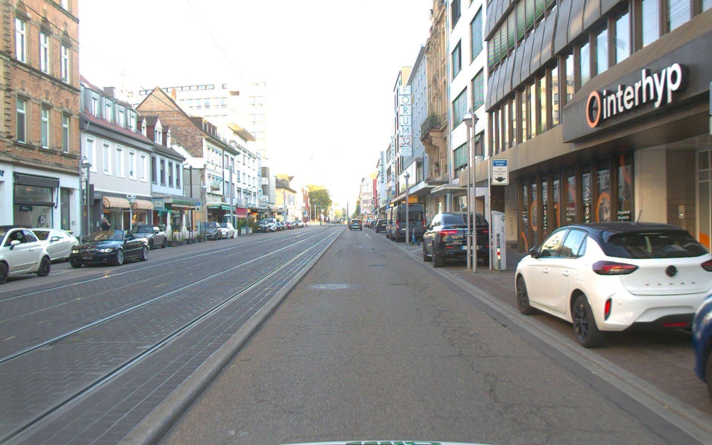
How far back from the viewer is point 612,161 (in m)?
15.9

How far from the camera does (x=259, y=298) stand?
446 inches

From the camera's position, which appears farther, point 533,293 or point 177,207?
point 177,207

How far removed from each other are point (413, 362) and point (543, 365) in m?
1.38

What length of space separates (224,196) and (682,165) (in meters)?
64.3

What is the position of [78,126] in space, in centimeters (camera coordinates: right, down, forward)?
(-1680, -524, 3556)

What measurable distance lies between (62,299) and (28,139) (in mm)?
22026

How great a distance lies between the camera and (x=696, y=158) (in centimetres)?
1454

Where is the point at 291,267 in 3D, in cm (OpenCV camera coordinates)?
(-222, 146, 1895)

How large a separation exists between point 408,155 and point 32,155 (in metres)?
42.8

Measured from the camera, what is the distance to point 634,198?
578 inches

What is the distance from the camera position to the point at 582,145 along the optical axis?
14.1m

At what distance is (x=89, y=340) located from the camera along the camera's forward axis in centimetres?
751

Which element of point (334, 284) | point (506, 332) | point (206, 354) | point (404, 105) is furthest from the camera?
point (404, 105)

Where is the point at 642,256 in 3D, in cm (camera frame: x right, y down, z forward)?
(327, 41, 696)

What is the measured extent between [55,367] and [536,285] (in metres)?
6.60

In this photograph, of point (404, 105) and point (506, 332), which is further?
point (404, 105)

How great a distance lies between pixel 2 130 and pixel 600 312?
93.5 feet

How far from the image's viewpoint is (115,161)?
4110 centimetres

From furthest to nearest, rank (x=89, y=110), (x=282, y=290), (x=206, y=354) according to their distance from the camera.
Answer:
(x=89, y=110) → (x=282, y=290) → (x=206, y=354)

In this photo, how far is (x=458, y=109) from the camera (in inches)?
1552

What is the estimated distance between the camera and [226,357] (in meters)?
6.51
